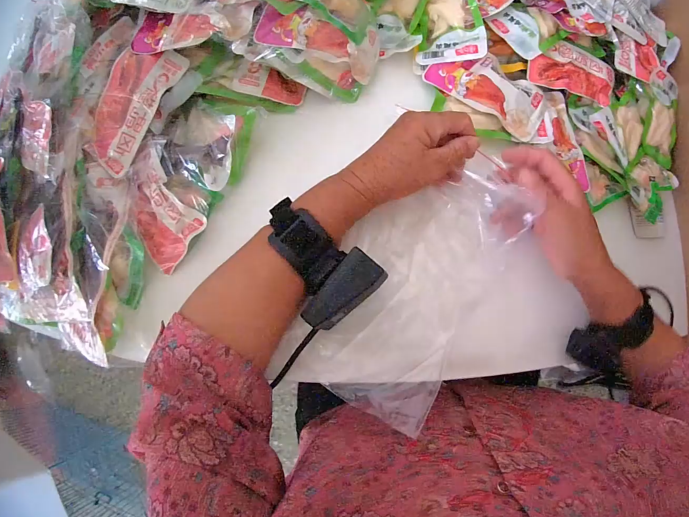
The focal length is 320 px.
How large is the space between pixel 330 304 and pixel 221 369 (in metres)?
0.099

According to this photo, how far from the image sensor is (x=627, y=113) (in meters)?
0.255

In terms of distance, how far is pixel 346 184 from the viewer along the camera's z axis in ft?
0.811

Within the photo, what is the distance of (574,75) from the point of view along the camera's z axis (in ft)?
0.888

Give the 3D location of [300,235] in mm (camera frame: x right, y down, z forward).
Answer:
(-33, -16, 240)

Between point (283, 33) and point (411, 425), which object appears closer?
point (411, 425)

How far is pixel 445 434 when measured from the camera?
26.3 centimetres

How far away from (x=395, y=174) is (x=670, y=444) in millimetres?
329

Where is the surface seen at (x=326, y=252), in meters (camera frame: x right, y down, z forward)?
(-0.014, -0.004, 0.246)

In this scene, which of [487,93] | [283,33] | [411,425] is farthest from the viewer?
[487,93]

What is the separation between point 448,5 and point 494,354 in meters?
0.398

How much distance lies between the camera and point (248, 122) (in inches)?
11.01

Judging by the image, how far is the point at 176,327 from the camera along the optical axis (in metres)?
0.213

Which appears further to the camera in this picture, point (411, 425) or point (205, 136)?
point (205, 136)

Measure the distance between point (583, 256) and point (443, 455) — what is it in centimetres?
21.4

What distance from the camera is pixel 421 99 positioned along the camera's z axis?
318 millimetres

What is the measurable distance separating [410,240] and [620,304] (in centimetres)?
20.9

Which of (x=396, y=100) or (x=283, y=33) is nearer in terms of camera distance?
(x=283, y=33)

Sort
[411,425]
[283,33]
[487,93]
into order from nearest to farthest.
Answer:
1. [411,425]
2. [283,33]
3. [487,93]

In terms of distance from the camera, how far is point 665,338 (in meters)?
0.194

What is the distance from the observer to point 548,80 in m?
0.279

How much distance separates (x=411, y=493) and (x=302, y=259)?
7.90 inches

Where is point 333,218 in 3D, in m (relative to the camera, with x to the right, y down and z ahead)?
(-0.009, -0.030, 0.243)
